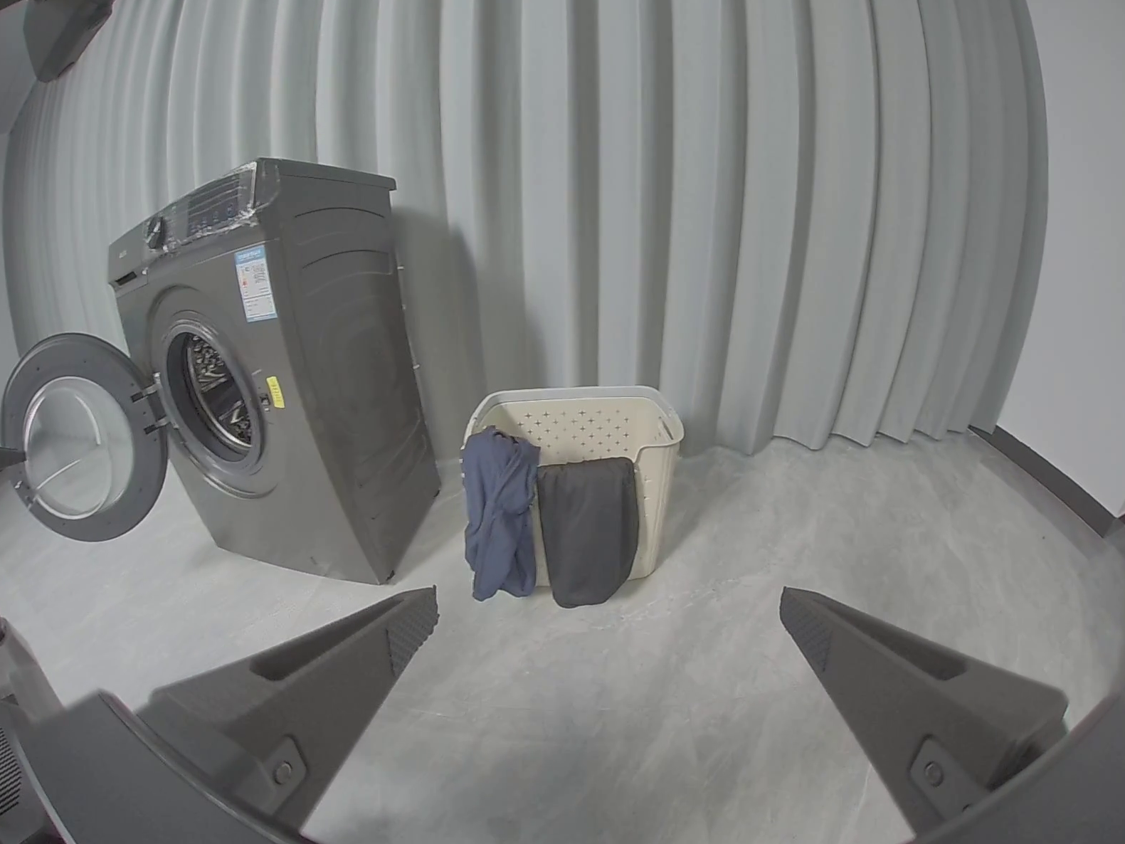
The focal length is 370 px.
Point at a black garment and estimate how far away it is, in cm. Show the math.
Position in the image: (587, 527)
Edge pixels: (543, 538), (639, 526)
Span in the image = √((639 - 543)² + (538 - 526)²) = 97 px
Real span ≈ 16.7 cm
Depth = focal length · real span / span in the image = 370 · 16.7 / 97 = 63.7 cm
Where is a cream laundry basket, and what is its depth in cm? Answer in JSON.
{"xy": [627, 432], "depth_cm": 85.0}
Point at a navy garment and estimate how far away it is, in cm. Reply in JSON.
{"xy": [500, 514], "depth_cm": 53.6}
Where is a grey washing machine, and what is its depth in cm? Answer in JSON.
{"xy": [327, 432], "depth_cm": 55.1}
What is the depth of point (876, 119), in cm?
70.3
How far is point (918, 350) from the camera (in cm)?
101.7
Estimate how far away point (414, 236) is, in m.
0.87
